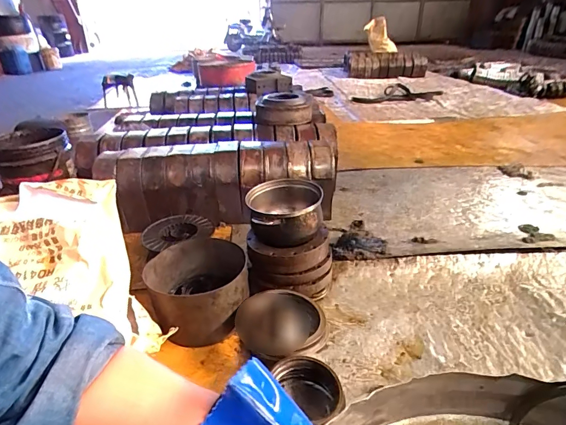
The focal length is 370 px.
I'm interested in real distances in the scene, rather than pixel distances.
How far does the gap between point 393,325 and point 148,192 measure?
96.8 centimetres

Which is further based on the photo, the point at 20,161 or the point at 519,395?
the point at 20,161

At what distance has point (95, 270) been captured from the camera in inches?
33.42

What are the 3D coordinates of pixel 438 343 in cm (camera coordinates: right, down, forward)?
(37.9, 32.0, 91.5)

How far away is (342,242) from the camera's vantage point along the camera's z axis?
4.046ft

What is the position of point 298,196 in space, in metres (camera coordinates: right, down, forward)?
(0.044, -0.046, 1.105)

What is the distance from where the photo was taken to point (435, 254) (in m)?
1.178

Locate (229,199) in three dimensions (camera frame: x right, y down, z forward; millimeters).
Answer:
(-197, -49, 1381)

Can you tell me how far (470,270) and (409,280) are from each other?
0.672 feet

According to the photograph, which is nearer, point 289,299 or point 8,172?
point 289,299

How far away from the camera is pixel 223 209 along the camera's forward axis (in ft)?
4.586

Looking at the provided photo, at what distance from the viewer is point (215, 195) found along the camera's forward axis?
138.3 centimetres

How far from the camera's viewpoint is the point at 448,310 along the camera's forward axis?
102.9cm

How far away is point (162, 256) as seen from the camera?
1.047 metres

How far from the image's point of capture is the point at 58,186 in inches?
38.10

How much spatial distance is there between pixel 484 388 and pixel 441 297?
26.01 inches

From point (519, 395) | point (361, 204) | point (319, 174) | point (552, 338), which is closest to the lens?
point (519, 395)

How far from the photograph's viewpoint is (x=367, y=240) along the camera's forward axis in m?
1.236

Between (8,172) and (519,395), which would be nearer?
(519,395)

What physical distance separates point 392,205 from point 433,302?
0.600 metres

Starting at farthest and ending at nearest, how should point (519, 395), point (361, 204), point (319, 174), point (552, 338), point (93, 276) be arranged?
point (361, 204)
point (319, 174)
point (552, 338)
point (93, 276)
point (519, 395)

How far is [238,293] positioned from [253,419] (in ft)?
2.103

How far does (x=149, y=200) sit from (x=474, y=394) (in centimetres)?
123.7
